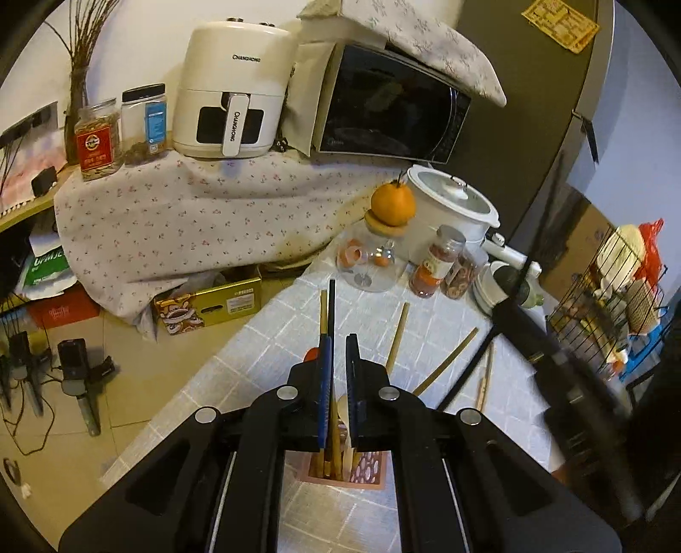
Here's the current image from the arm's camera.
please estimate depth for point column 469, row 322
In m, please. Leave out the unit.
0.502

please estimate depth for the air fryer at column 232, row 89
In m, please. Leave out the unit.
0.352

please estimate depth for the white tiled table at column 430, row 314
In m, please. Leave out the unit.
0.492

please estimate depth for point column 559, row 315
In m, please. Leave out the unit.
0.593

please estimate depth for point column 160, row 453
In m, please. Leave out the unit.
0.047

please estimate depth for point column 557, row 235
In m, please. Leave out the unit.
1.077

